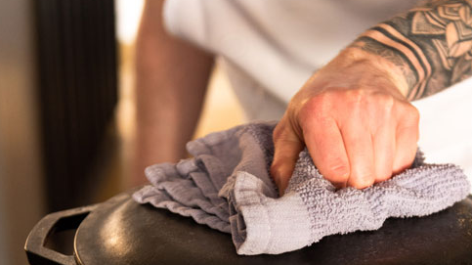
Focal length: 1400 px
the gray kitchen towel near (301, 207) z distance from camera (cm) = 82
